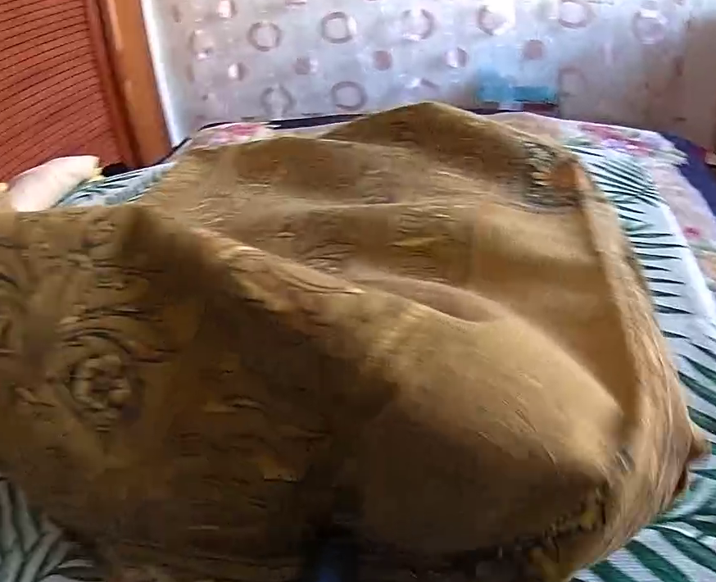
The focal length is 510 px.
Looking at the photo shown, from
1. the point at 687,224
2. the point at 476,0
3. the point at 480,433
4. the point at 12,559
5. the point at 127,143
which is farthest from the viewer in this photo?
the point at 476,0

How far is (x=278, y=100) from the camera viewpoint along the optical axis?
2.11m

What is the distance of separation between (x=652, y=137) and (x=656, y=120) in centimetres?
66.5

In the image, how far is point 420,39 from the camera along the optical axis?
1838mm

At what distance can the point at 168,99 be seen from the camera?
217.2 cm

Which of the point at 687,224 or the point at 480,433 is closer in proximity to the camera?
the point at 480,433

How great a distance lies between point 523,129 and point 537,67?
2.449ft

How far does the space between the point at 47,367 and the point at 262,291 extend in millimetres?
71

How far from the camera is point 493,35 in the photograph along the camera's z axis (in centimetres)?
176.0

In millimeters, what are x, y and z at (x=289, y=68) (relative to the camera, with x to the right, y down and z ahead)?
(-315, -966, 2016)

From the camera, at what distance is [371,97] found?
2018 millimetres

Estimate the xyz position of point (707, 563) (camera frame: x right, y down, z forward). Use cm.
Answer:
(10.7, 7.9, 11.0)

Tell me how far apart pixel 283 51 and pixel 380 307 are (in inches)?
85.64

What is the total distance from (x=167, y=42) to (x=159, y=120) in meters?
0.38

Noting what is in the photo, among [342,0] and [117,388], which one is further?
[342,0]

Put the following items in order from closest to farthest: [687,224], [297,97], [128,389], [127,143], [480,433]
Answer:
[480,433]
[128,389]
[687,224]
[127,143]
[297,97]

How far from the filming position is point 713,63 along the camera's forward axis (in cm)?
150.0

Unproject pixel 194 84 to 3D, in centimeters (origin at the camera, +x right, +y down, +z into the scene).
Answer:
(-76.8, -98.6, 212.7)

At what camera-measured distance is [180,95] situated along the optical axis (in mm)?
2168

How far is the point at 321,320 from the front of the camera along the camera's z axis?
0.09 meters

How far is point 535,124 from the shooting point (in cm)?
127.7

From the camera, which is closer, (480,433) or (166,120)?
(480,433)

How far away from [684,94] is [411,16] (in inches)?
43.38
